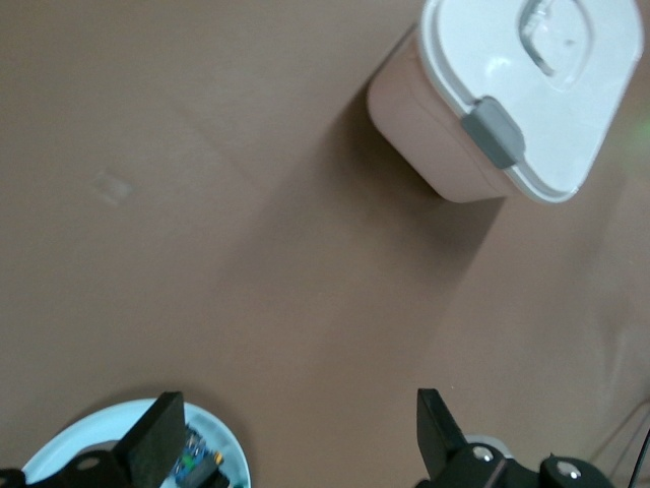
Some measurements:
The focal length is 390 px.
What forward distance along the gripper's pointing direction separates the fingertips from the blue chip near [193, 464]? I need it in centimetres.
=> 14.4 cm
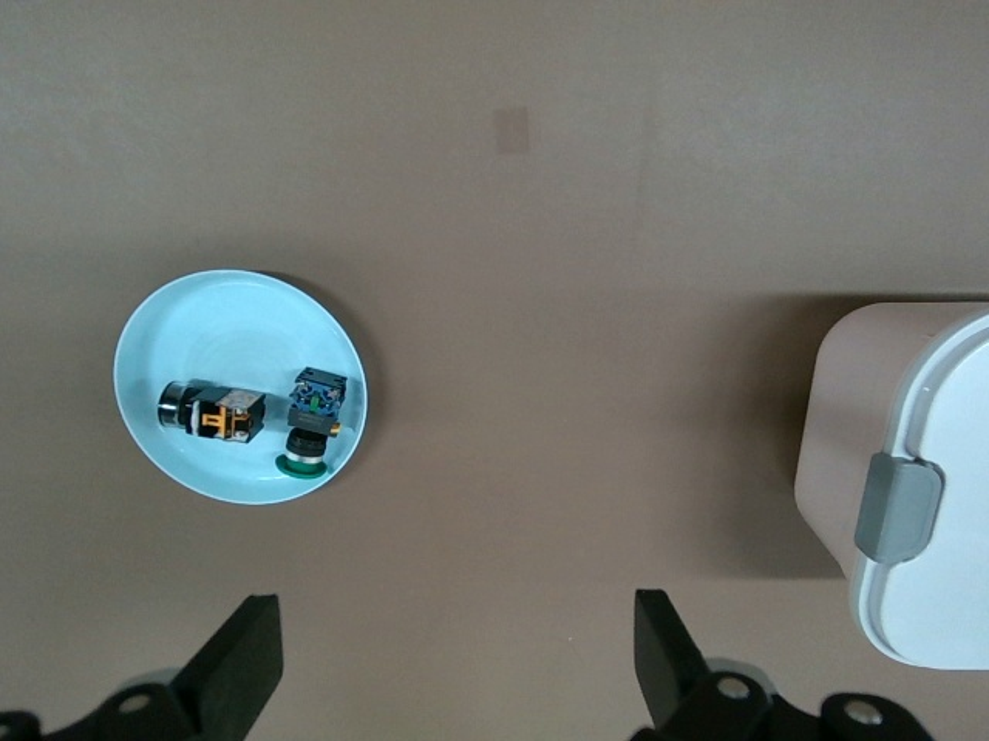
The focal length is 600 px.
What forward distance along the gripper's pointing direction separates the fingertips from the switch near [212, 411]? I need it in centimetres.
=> 26.6 cm
